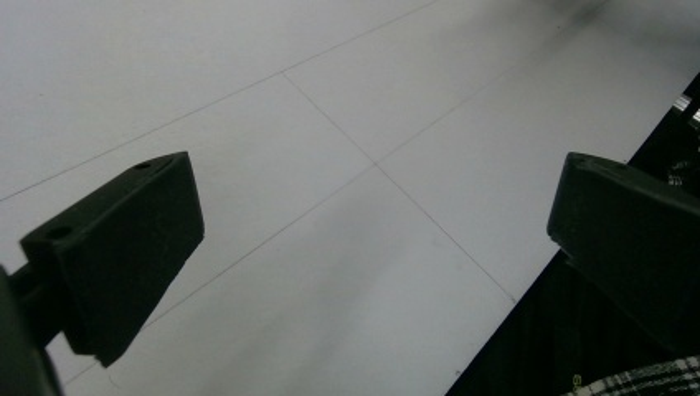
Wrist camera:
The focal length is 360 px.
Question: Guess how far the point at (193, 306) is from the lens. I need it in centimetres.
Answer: 16.1

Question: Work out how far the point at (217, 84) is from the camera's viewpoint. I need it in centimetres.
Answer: 22.7

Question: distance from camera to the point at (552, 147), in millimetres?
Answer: 248

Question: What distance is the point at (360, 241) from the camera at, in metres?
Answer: 0.190

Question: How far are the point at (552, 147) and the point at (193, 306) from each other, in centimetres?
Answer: 24.4

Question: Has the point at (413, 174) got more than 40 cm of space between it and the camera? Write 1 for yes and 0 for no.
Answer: 0

